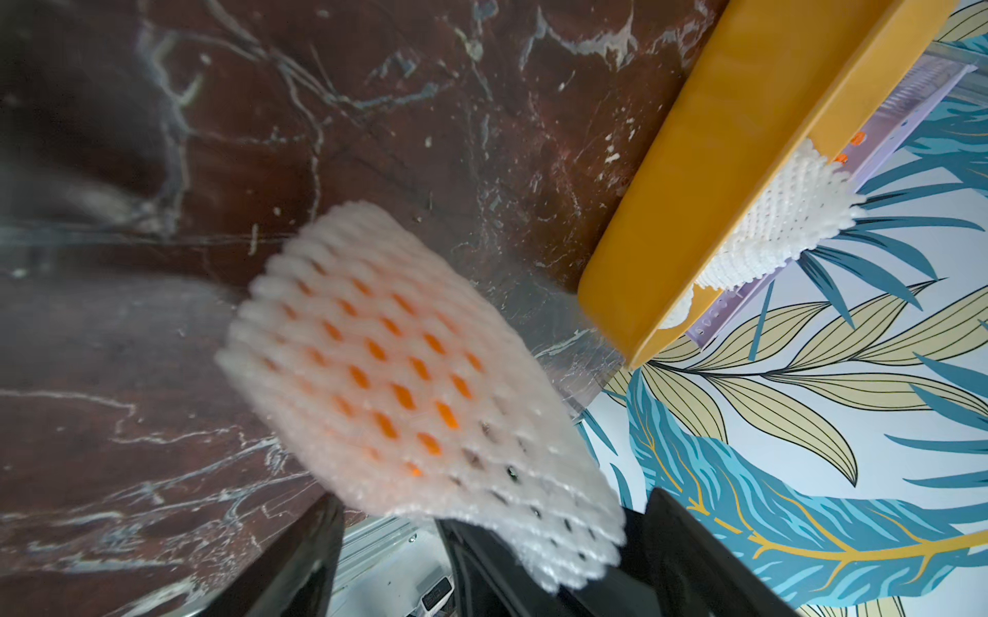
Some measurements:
end-effector offset to the yellow tray at (800, 65) (cm; count right and up and forward as positive)	(+12.7, +10.7, +10.7)
